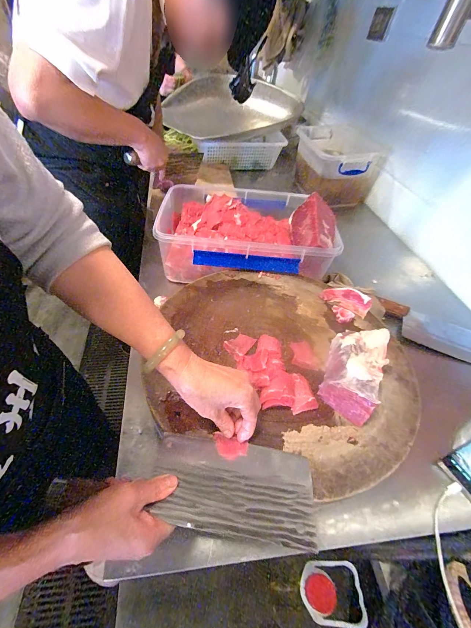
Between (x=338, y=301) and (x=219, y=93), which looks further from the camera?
(x=219, y=93)

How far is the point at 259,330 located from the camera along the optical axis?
49.1 centimetres

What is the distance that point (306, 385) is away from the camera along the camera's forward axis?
0.411m

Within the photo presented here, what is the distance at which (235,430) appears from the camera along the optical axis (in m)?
0.342

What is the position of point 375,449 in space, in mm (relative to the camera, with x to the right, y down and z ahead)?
(184, 182, 362)

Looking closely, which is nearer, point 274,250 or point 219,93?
point 274,250

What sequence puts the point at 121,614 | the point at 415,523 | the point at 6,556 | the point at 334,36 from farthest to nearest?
the point at 334,36 → the point at 121,614 → the point at 415,523 → the point at 6,556

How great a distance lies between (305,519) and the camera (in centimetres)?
28.4

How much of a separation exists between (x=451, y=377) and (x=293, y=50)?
1.490 metres

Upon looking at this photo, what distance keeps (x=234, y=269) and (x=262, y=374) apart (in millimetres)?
282

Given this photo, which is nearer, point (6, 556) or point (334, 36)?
point (6, 556)

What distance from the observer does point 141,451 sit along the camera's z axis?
0.389 metres

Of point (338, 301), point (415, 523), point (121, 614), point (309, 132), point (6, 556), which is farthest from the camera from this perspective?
point (309, 132)

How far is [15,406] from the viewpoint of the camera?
189mm

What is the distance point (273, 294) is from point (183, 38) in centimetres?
61.6

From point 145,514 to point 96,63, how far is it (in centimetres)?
67.5

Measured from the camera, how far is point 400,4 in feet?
3.044

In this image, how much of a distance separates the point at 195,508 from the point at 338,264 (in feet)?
2.299

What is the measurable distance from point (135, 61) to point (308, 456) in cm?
80.9

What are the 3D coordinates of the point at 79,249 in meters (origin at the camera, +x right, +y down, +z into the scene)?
(-0.157, -0.064, 0.264)

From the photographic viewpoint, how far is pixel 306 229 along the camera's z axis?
2.059 ft

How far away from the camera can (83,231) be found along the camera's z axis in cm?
26.4

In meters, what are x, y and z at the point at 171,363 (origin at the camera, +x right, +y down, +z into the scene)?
(-0.071, 0.056, 0.287)
